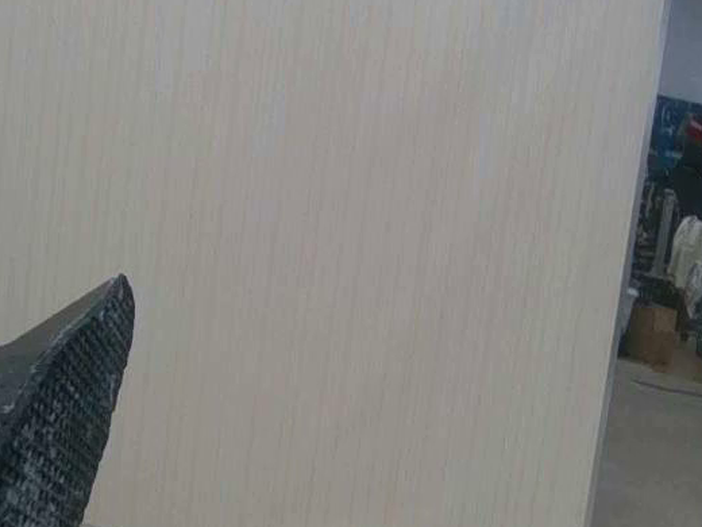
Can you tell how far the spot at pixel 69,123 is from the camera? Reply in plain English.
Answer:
Somewhere near 1.035m.
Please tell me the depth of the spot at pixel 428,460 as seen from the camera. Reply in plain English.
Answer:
It's about 1.024m away.
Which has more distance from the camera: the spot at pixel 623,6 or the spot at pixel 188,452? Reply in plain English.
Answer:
Farther: the spot at pixel 188,452
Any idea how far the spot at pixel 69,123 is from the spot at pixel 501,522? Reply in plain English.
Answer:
Best guess: 0.824m.
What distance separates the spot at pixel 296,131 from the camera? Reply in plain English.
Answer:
Approximately 0.999m.
